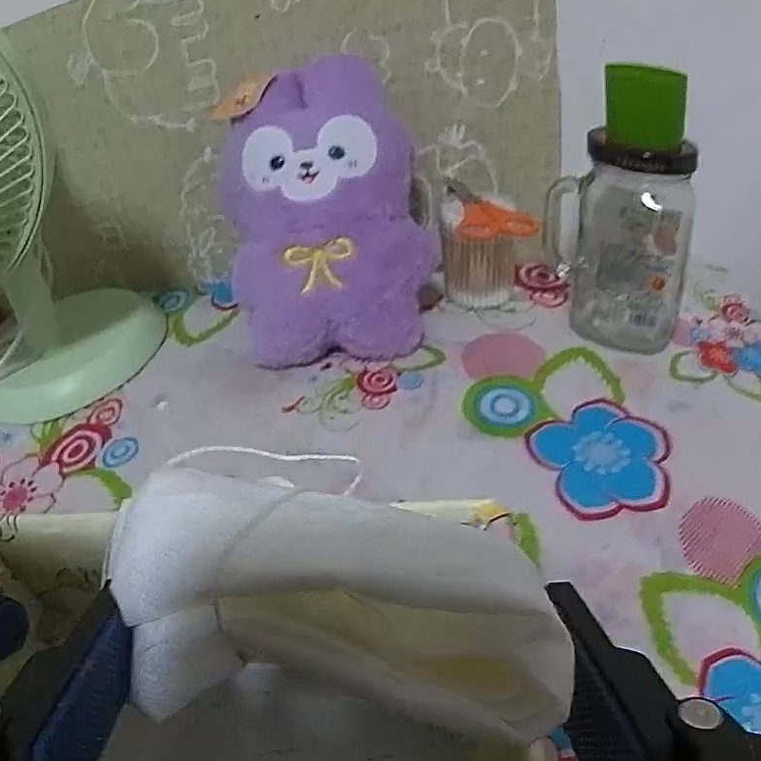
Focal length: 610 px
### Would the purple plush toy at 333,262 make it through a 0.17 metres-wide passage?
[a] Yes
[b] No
[a]

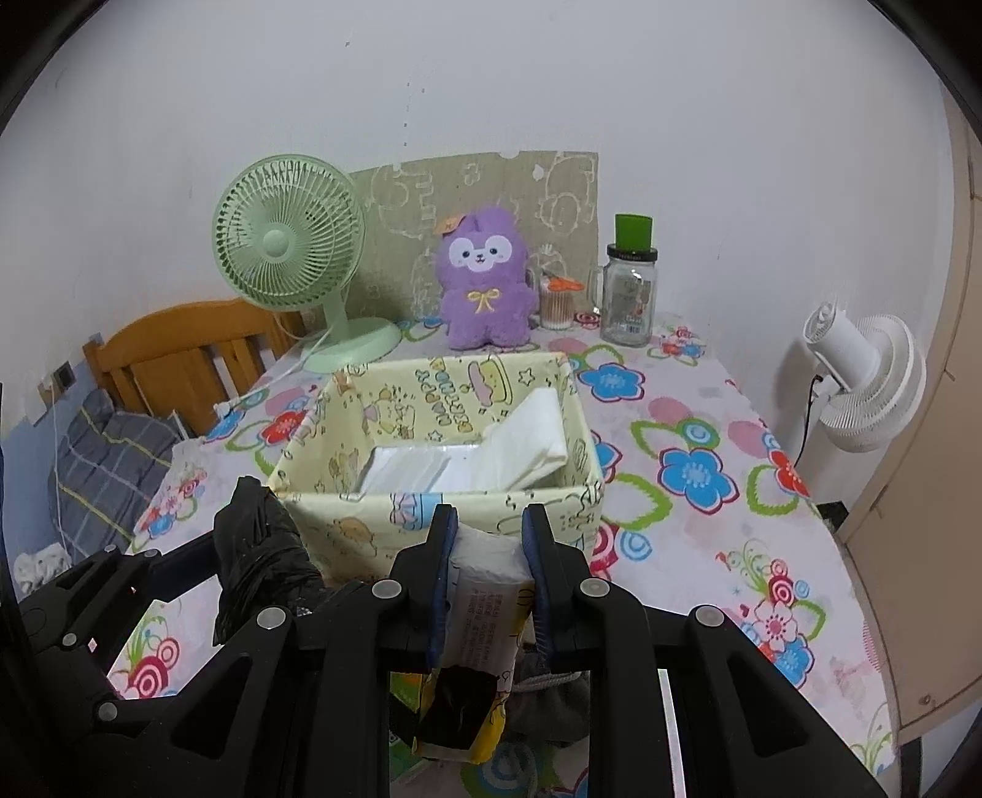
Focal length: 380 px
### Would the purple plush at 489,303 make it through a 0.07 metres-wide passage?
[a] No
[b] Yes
[a]

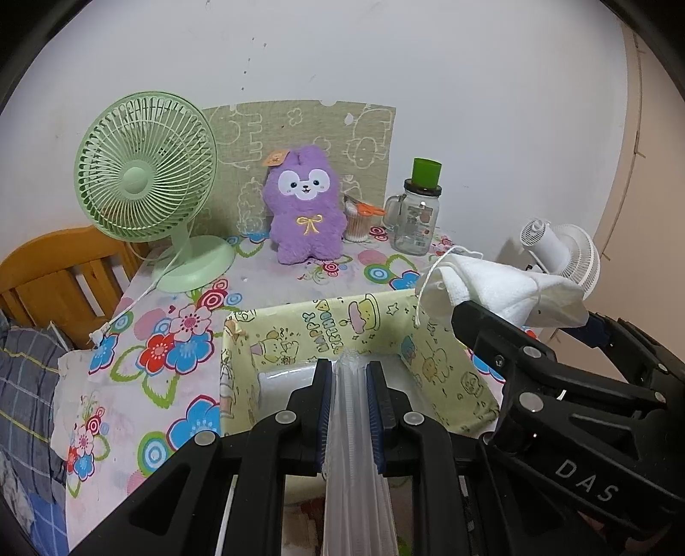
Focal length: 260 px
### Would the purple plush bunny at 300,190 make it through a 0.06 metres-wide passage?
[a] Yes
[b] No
[b]

